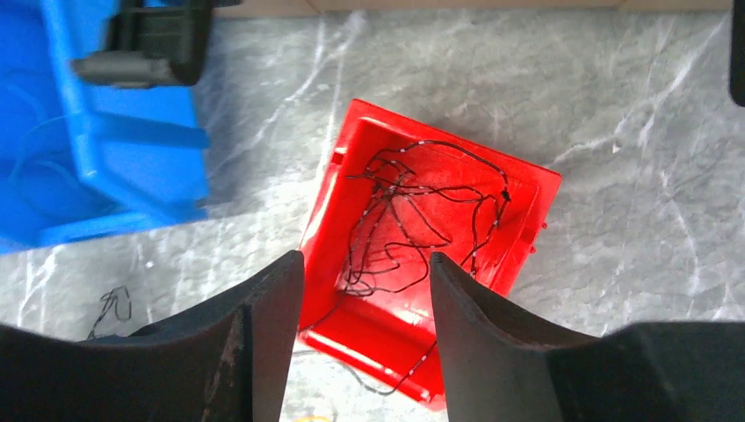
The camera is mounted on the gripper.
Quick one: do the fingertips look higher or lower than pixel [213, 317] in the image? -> Higher.
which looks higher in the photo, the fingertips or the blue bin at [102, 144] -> The blue bin at [102, 144].
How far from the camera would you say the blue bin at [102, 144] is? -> 22.4 cm.
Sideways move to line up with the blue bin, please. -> 15.9 cm left.
